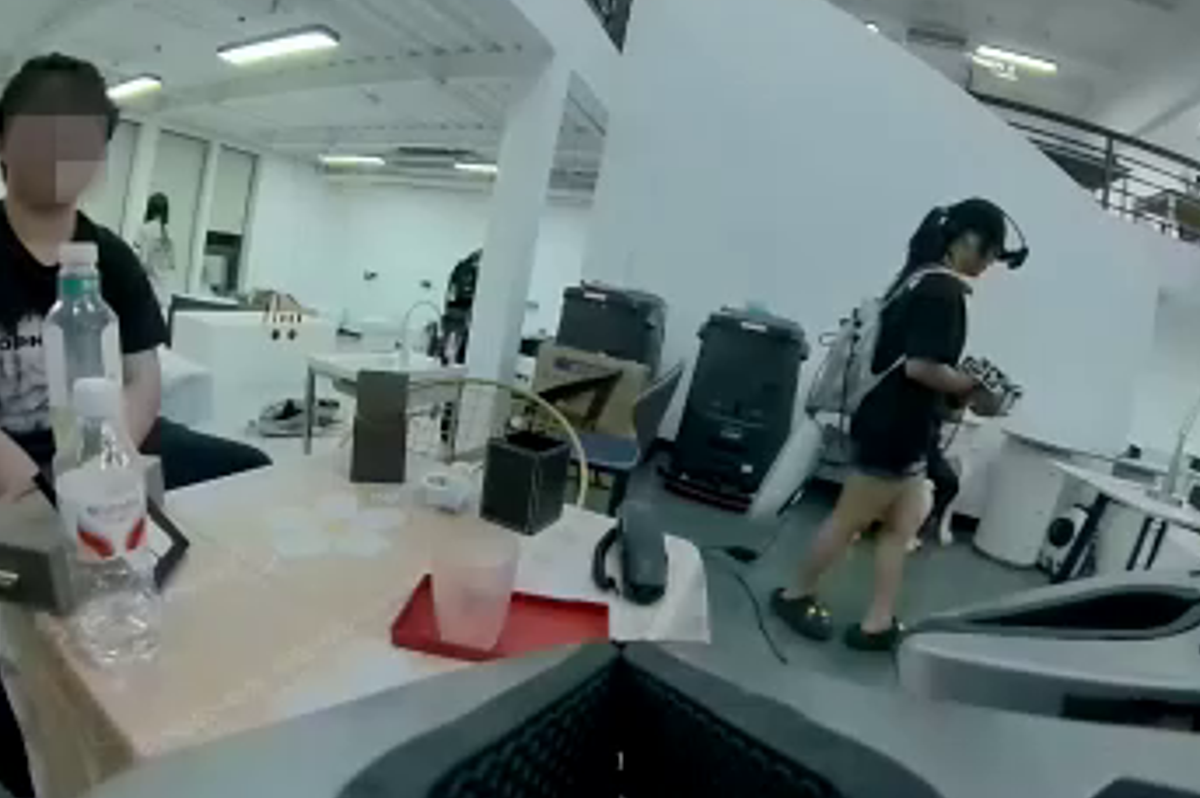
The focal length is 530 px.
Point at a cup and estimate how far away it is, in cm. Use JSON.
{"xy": [474, 568], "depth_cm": 40.4}
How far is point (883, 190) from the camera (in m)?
3.041
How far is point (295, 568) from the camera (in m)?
0.493
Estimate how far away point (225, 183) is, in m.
4.275
